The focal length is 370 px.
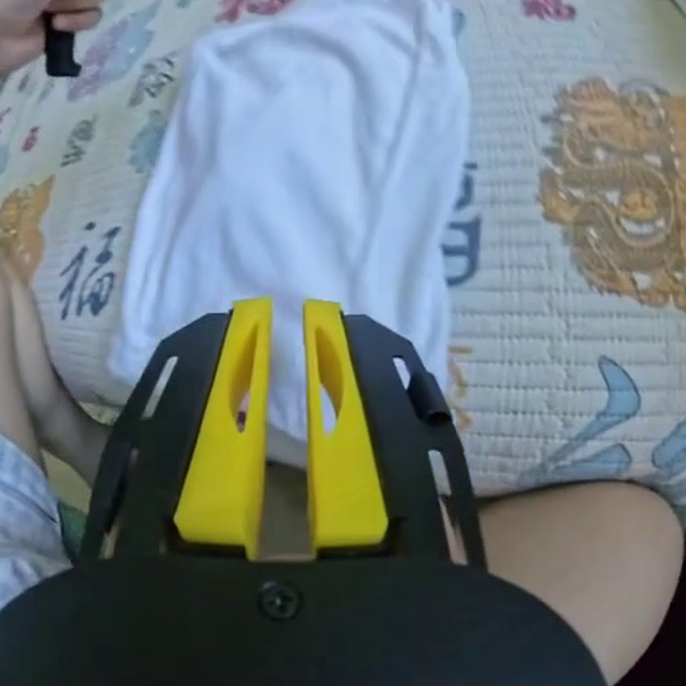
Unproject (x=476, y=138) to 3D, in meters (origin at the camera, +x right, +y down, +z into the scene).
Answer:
(0.099, -0.141, 0.234)

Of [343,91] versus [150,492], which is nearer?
[150,492]

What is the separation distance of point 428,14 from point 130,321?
0.355 meters

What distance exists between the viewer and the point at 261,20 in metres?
0.304

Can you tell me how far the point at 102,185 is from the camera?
343mm

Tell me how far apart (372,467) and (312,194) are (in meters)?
0.204

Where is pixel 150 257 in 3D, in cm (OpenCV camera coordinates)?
(-15.4, -6.8, 27.0)

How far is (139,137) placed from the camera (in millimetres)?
333

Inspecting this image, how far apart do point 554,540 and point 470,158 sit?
0.832ft

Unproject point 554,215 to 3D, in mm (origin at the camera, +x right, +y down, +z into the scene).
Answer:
(139, -78, 216)

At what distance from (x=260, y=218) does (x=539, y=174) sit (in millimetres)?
192

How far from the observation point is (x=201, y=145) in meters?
0.269

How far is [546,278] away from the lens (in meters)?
0.213

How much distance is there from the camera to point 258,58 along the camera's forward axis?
0.265 m

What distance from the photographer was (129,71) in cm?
36.1

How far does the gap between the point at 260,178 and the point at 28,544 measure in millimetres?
377

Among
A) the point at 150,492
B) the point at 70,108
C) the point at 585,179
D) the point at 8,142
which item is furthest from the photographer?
the point at 8,142

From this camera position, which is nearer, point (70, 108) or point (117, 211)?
point (117, 211)

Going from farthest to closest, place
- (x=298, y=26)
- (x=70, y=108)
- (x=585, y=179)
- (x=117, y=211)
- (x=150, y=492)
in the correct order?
(x=70, y=108)
(x=117, y=211)
(x=298, y=26)
(x=585, y=179)
(x=150, y=492)

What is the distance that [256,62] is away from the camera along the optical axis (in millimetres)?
266

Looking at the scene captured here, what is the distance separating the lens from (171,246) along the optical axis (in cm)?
26.1

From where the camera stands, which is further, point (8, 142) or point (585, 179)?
point (8, 142)

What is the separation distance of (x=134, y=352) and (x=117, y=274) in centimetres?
11.1
